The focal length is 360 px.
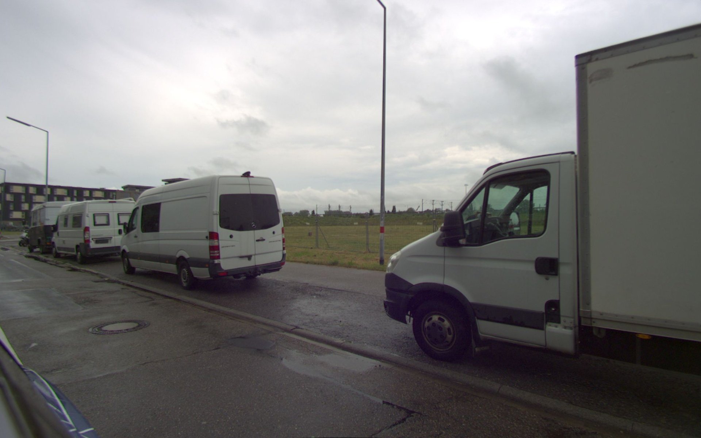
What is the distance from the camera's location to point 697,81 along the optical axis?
2585mm

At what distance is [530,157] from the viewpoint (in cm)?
352

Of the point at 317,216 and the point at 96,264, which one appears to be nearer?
the point at 96,264

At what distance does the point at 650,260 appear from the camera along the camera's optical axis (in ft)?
9.05

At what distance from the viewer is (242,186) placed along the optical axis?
816cm

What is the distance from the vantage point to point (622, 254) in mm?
2879

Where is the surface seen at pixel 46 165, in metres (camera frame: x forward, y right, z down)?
(27.54, -22.54, -3.88)

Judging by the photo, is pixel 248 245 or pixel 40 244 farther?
pixel 40 244

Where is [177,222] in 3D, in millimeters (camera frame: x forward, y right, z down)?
(8727, -4007, 114)

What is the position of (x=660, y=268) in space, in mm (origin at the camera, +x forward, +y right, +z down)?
(2723, 2356, 369)

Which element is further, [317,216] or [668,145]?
[317,216]

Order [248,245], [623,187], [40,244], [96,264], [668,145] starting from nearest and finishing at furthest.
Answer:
[668,145], [623,187], [248,245], [96,264], [40,244]

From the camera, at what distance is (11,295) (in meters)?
7.80

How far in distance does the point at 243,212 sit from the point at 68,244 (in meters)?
11.9

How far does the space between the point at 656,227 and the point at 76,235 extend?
57.4 feet

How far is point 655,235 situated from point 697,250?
0.81ft

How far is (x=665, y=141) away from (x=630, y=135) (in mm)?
215

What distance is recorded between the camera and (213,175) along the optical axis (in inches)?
311

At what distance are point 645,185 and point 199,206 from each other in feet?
25.2

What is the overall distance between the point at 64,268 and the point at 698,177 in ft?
55.4

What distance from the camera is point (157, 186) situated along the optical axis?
400 inches

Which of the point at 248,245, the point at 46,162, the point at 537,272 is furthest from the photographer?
the point at 46,162

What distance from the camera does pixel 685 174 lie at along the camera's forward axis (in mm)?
2631
